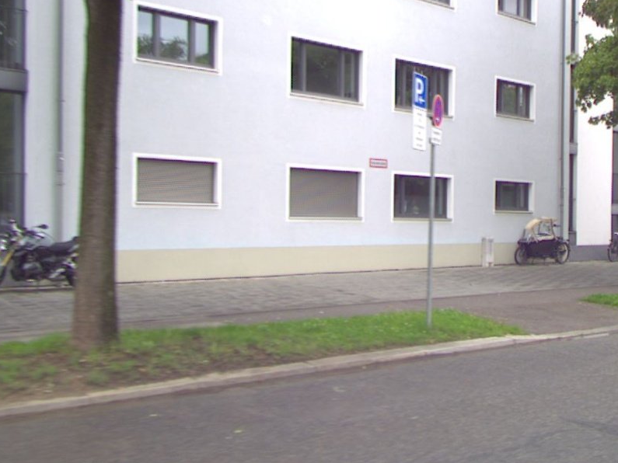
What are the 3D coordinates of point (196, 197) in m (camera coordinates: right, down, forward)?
(-2.29, -0.69, 16.43)

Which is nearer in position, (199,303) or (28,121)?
(199,303)

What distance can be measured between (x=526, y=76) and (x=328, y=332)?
1537cm

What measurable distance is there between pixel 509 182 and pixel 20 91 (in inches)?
603

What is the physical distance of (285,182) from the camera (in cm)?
1751

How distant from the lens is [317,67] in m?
20.4

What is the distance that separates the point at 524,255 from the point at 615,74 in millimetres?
7170

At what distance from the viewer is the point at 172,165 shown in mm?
16072

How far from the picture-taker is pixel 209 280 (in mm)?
15292

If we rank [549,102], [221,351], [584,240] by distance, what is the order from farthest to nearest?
1. [584,240]
2. [549,102]
3. [221,351]

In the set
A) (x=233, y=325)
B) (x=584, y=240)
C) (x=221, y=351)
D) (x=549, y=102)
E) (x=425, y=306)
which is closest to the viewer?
(x=221, y=351)

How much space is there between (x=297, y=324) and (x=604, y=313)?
222 inches

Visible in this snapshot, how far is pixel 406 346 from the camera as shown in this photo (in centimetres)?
927

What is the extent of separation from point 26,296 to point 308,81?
10646 mm

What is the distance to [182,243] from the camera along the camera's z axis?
16.1 meters

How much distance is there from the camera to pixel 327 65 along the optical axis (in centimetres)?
2009

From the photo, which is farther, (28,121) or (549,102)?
(549,102)

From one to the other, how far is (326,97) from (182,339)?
414 inches

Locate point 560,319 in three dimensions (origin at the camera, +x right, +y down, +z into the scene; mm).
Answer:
(3975, 1338, 11803)

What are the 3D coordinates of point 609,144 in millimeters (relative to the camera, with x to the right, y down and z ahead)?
(10449, -2923, 25878)

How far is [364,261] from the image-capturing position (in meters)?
19.0

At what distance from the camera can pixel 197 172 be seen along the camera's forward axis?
1642 cm

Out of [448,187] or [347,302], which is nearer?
[347,302]
